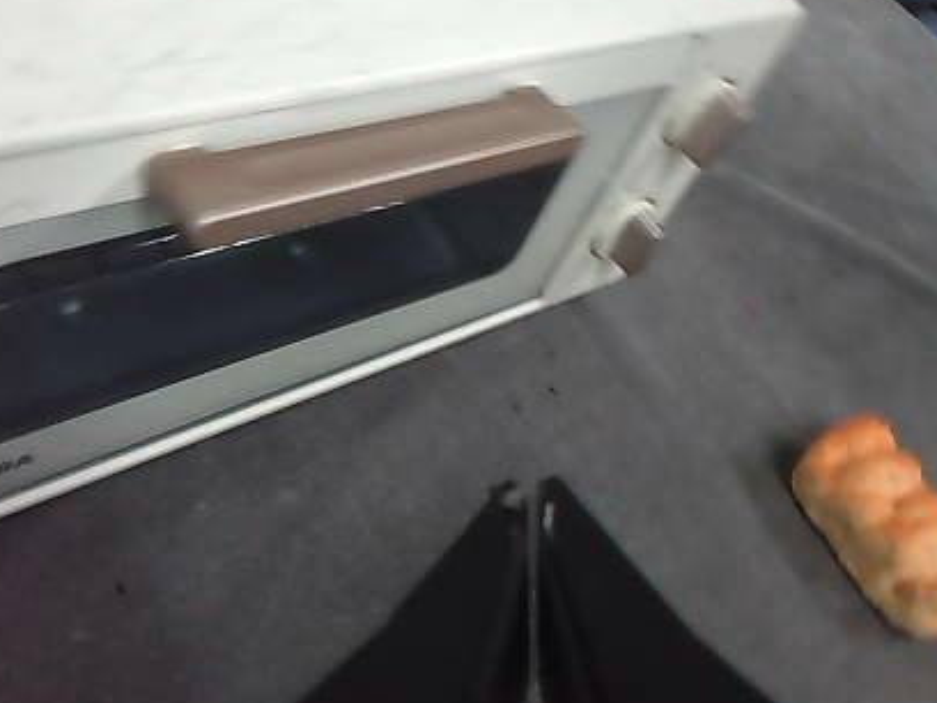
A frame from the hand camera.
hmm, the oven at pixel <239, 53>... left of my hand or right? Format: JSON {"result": "left"}
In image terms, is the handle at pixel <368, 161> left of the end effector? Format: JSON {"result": true}
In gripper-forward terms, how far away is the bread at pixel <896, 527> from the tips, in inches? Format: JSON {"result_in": 11.9}
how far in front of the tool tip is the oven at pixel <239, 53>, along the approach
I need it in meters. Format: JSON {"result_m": 0.175}
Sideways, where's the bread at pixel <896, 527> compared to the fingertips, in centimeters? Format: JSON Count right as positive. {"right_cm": 16.5}
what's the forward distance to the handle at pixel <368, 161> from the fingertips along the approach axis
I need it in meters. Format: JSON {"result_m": 0.171}
